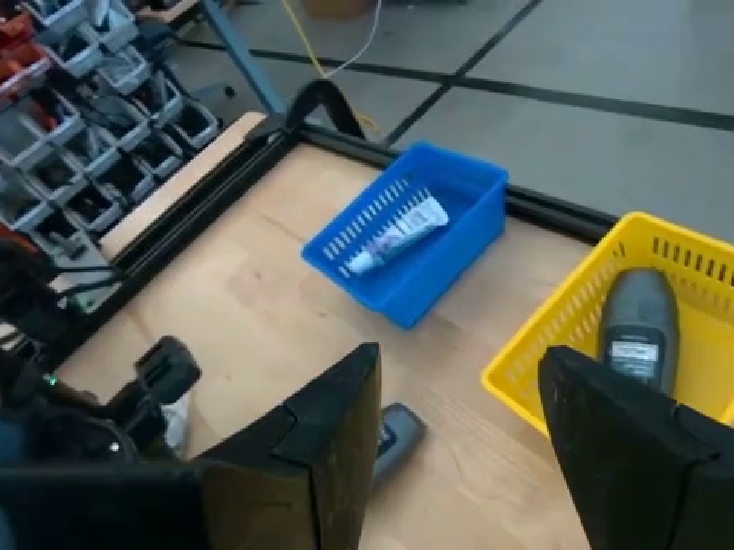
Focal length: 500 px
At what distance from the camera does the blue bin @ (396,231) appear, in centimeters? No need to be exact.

44 centimeters

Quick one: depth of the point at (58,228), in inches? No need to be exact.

80 inches

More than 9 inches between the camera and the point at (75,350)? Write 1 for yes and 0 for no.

1

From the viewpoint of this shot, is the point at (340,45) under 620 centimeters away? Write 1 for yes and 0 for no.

1

